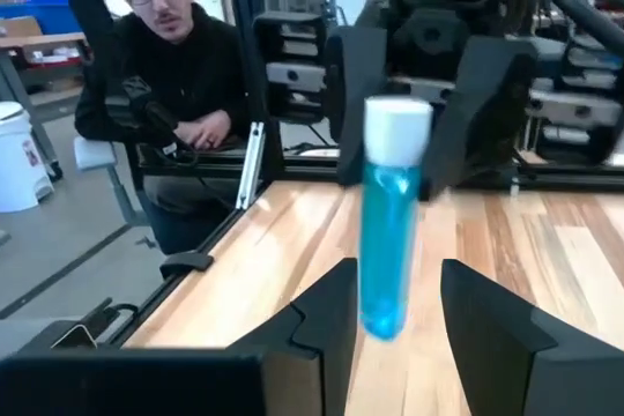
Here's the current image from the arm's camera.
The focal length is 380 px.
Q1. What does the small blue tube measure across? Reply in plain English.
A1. Looks like 0.020 meters.

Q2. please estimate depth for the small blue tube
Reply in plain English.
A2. Somewhere near 0.134 meters.

